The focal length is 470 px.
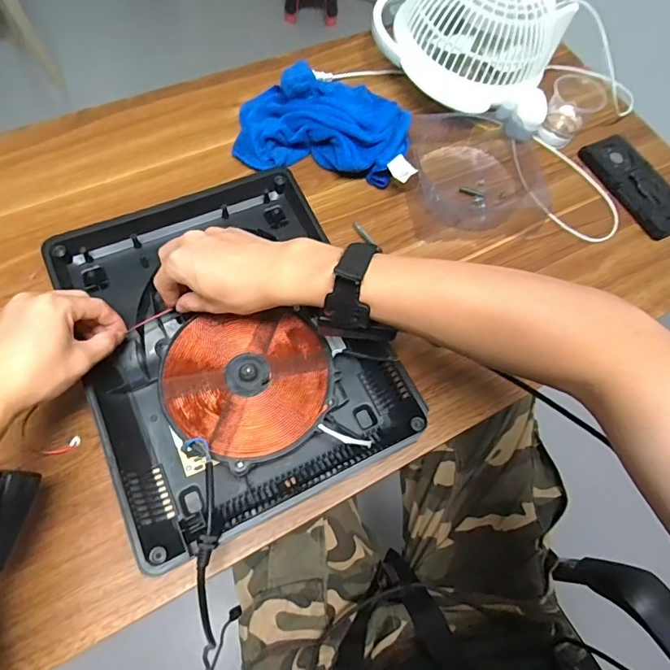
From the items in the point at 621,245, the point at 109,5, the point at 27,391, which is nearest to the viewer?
the point at 27,391

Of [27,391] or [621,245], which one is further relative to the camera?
[621,245]

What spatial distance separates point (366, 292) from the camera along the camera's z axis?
1.124 feet

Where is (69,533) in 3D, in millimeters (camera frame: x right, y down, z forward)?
(-239, 179, 422)

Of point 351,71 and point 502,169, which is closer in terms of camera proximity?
point 502,169

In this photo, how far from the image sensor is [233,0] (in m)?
2.213

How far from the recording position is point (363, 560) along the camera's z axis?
1.949 ft

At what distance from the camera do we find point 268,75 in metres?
0.681

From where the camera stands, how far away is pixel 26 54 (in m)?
1.713

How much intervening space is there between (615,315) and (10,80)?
2173mm

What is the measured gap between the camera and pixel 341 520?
60.8cm

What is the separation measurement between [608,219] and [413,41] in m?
0.364

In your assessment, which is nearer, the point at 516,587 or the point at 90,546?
the point at 90,546

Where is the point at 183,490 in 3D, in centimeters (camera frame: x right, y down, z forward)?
(-13.9, 14.3, 43.1)

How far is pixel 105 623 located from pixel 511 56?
80.2cm

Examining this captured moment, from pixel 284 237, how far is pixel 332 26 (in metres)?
2.027

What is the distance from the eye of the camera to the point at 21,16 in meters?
1.571

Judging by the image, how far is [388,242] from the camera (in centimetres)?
58.2

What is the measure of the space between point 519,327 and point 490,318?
0.019m

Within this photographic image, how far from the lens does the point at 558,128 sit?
2.297 ft

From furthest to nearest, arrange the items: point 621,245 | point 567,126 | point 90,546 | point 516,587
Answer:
1. point 567,126
2. point 621,245
3. point 516,587
4. point 90,546

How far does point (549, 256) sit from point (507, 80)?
26.0 centimetres

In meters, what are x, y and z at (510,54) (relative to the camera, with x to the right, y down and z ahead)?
(0.237, -0.380, 0.635)
